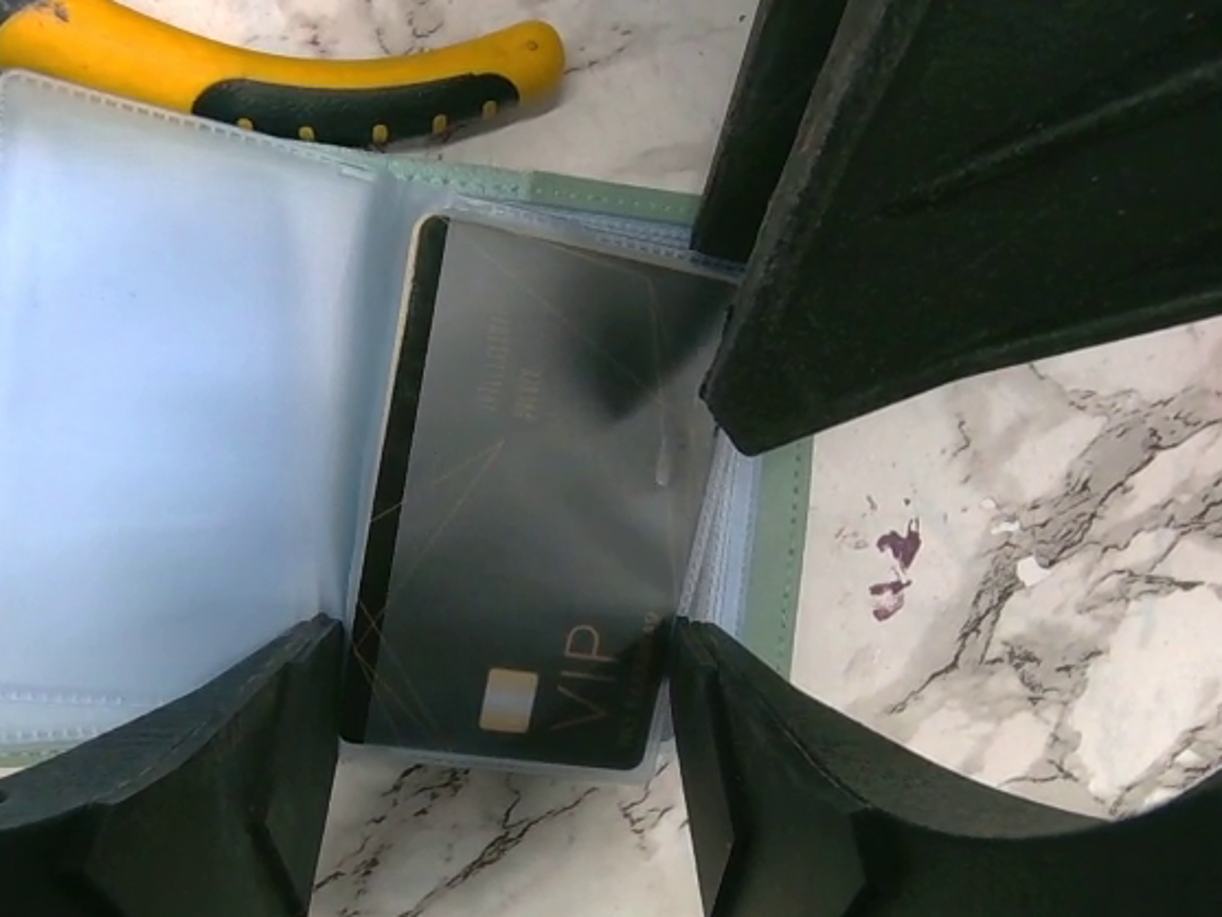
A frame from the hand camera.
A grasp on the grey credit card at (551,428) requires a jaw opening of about 5.5 cm.
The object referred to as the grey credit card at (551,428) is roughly 8.7 cm long.
